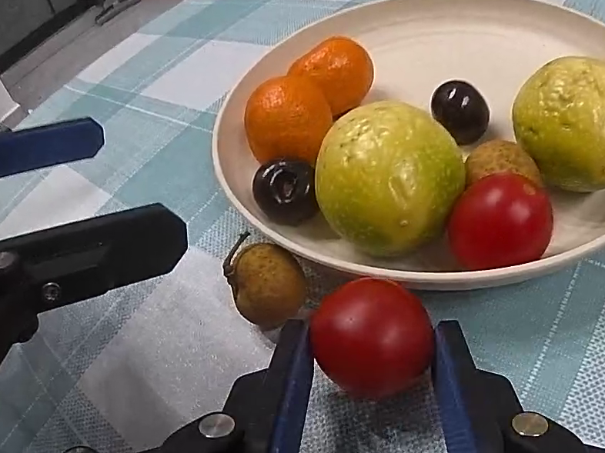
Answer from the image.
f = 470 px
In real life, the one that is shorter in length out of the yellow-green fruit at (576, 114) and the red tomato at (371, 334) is the red tomato.
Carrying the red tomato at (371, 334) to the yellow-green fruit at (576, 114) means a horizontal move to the right in the frame.
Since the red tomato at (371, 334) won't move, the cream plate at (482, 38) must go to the left in the image to meet it.
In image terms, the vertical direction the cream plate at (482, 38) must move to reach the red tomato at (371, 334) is down.
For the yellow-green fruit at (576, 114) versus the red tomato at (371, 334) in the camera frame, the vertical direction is up.
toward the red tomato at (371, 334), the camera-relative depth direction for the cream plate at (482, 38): closer
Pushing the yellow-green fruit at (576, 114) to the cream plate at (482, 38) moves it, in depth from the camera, farther
